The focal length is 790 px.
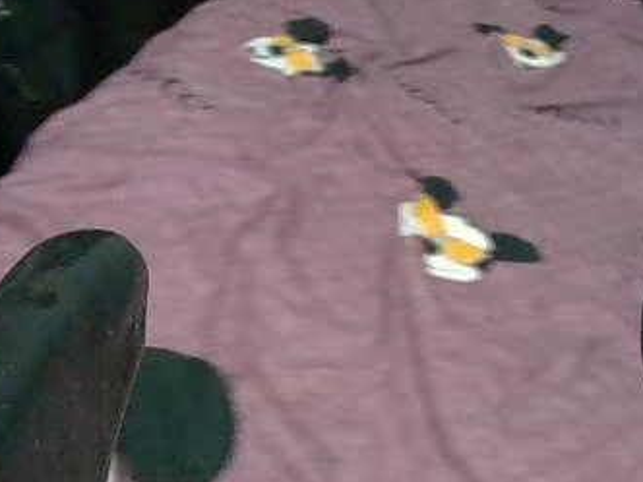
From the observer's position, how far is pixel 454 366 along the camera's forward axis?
1.759ft

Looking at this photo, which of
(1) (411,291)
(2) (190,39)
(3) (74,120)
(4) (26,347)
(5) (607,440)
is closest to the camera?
(4) (26,347)

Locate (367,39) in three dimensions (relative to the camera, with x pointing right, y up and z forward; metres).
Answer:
(0.054, 0.234, 0.916)

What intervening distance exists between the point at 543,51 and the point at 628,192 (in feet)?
0.964

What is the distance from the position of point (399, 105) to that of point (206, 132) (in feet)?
0.731

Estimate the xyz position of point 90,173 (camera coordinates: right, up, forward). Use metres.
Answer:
(-0.179, 0.053, 0.619)

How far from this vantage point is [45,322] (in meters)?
0.074

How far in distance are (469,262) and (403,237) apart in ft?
0.188

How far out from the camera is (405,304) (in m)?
0.575

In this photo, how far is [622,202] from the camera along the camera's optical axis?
76.2 centimetres

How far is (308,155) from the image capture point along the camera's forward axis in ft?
2.308

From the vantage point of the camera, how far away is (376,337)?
54.1 centimetres

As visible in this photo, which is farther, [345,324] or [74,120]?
[74,120]

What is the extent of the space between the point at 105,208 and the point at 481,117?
42.5cm

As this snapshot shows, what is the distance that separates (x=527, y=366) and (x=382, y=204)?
0.192 m

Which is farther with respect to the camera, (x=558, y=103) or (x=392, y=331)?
(x=558, y=103)

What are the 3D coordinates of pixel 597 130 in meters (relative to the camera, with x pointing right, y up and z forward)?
(0.309, 0.123, 0.868)

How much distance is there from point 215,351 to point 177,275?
74mm

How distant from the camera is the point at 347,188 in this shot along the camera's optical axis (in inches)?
26.56

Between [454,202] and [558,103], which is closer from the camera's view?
[454,202]

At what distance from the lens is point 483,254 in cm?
65.0

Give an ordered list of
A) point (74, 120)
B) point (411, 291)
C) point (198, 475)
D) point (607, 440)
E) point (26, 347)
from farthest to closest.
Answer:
1. point (74, 120)
2. point (411, 291)
3. point (607, 440)
4. point (198, 475)
5. point (26, 347)

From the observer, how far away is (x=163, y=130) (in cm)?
68.9
